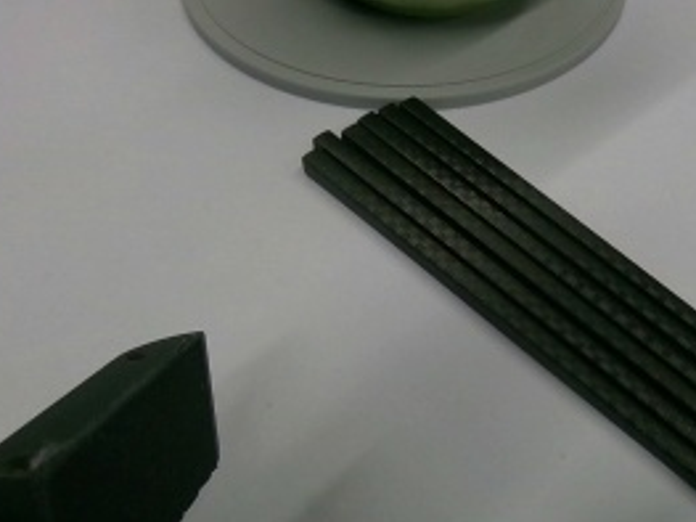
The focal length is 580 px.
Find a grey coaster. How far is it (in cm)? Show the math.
Pixel: (353, 56)
Edges: (218, 51), (591, 51)
Span in the image = 591 - 218 = 373 px
Real span: about 11.7 cm
Depth = focal length * real span / span in the image = 580 * 11.7 / 373 = 18.2 cm
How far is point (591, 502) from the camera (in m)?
0.12
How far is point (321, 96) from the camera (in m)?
0.17
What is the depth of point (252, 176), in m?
0.16
